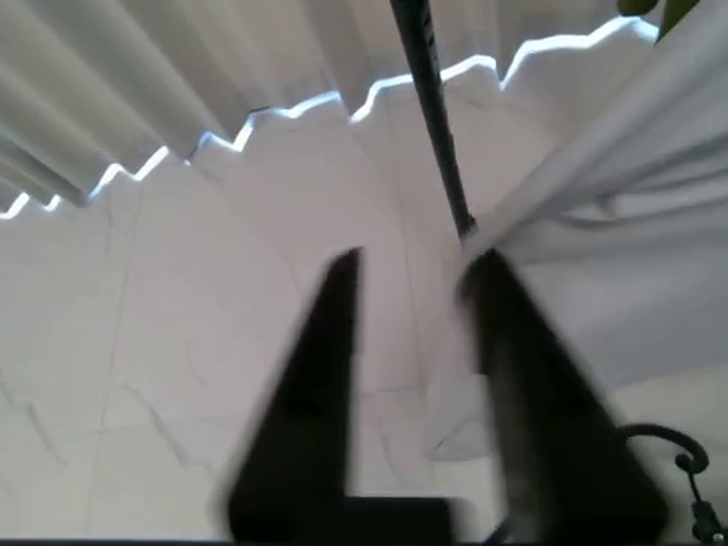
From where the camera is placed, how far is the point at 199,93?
1294mm

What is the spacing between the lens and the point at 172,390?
1199 millimetres

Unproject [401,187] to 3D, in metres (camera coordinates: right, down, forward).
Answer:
(0.095, -0.221, 1.274)

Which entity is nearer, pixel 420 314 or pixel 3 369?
pixel 420 314

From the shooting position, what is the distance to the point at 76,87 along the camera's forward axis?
4.024 feet

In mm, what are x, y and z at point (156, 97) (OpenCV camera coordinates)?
(-547, -463, 1299)

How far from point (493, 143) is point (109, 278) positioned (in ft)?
3.666

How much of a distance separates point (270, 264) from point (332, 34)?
60.2 centimetres

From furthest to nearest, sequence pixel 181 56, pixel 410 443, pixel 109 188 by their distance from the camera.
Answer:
1. pixel 109 188
2. pixel 181 56
3. pixel 410 443

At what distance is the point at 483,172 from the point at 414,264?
11.62 inches

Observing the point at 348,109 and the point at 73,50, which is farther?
the point at 348,109

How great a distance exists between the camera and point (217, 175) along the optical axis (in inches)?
57.30

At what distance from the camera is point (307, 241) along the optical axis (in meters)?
1.265

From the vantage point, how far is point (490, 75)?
4.418 ft

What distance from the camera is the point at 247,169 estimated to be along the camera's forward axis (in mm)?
1433

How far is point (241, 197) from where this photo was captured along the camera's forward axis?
4.569 ft

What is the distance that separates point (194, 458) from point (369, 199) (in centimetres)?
74.4

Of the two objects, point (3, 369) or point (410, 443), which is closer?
point (410, 443)

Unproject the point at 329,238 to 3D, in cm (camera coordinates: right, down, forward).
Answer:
(-8.7, -8.6, 125.1)

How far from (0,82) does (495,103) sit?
48.42 inches

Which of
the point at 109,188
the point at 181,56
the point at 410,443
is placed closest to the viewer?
the point at 410,443

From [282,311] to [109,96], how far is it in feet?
2.367

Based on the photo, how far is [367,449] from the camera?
101.1cm
